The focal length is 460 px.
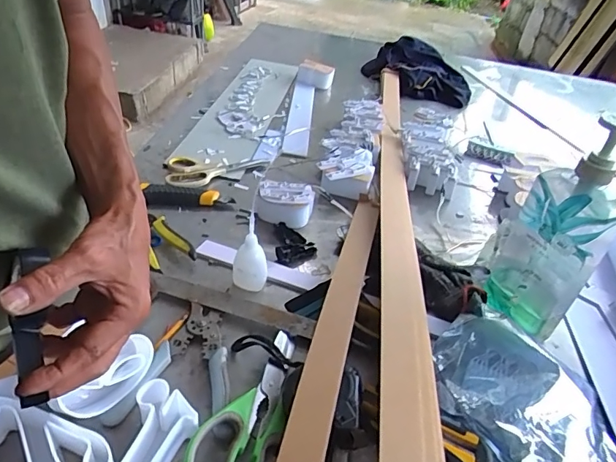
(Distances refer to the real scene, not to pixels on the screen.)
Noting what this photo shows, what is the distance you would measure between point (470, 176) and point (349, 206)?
30.9 centimetres

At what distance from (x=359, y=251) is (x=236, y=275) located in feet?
0.57

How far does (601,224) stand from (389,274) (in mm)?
230

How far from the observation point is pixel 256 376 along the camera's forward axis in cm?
50.3

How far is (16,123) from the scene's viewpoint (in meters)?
0.29

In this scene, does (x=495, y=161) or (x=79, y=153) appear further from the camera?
(x=495, y=161)

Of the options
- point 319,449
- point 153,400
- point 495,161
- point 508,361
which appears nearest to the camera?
point 319,449

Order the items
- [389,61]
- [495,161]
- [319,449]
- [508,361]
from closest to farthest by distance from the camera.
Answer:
1. [319,449]
2. [508,361]
3. [495,161]
4. [389,61]

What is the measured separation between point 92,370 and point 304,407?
0.18m

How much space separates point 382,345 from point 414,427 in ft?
0.30

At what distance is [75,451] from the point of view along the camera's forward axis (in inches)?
15.66

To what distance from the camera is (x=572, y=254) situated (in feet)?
1.60

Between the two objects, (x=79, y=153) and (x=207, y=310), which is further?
(x=207, y=310)

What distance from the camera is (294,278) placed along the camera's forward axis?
628 mm

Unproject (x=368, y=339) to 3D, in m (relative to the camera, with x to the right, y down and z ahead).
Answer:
(0.075, 0.134, 0.571)

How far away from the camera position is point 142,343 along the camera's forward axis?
46.3 cm

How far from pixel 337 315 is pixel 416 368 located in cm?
10.3

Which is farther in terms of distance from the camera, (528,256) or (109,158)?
(528,256)

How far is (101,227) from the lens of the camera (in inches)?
13.74

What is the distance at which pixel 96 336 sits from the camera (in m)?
0.34

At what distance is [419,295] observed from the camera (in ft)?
1.84

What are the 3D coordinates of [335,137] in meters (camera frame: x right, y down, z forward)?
(0.053, -0.178, 0.879)

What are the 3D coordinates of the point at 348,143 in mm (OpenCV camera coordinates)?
(76, -162, 858)
